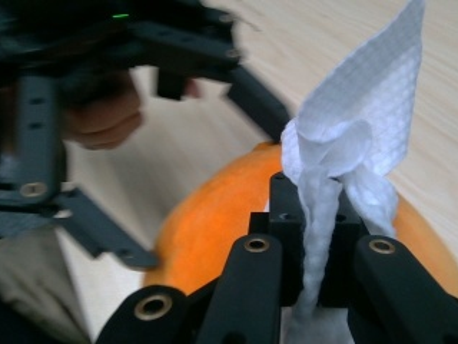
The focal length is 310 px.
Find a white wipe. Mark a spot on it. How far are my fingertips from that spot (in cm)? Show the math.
Where the fingertips would meet: pixel (294, 196), depth ≈ 11.2 cm
White wipe: pixel (347, 132), depth ≈ 9.2 cm
Forward = object depth - fingertip depth = 9.2 - 11.2 = -2.0 cm
Right of the fingertips ≈ 1.4 cm
Down from the fingertips ≈ -2.0 cm
Straight-line distance = √(forward² + right² + down²) = √((-2.0)² + 1.4² + (-2.0)²) = 3.2 cm
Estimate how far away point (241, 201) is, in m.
0.104
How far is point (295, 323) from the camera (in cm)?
7.6
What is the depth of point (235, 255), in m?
0.067
